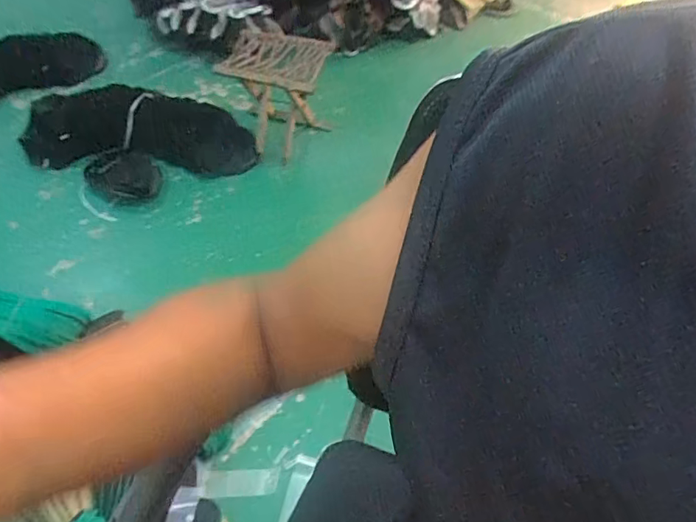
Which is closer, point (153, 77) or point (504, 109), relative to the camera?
point (504, 109)

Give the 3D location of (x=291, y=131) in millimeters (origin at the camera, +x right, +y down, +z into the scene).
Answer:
(-177, -405, 1606)

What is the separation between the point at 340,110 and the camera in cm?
169.9

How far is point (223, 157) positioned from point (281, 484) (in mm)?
946

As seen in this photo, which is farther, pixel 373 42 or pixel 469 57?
pixel 469 57

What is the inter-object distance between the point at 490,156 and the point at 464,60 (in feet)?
7.30

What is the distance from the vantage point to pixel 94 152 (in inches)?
54.19

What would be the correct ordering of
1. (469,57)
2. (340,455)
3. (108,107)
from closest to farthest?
1. (340,455)
2. (108,107)
3. (469,57)

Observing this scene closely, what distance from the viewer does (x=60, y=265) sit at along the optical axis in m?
1.21

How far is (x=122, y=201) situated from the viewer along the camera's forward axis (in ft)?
4.46

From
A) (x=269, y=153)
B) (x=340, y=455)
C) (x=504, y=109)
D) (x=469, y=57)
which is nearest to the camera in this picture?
(x=504, y=109)

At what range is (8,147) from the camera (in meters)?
1.39

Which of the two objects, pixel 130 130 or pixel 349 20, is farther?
pixel 349 20

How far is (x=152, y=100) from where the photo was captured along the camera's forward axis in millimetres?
1380

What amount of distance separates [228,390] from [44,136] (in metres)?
1.32

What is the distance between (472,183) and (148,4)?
1764 mm

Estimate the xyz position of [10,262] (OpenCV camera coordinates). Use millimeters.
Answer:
(-796, 3, 1173)

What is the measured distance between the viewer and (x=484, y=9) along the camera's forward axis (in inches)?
88.73

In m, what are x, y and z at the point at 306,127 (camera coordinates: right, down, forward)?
(-0.132, -0.419, 1.619)

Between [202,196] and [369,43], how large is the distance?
0.97 meters

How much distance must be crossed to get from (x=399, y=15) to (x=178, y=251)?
4.136 feet

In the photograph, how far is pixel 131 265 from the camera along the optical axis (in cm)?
126.6

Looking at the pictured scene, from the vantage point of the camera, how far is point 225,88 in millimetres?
1616
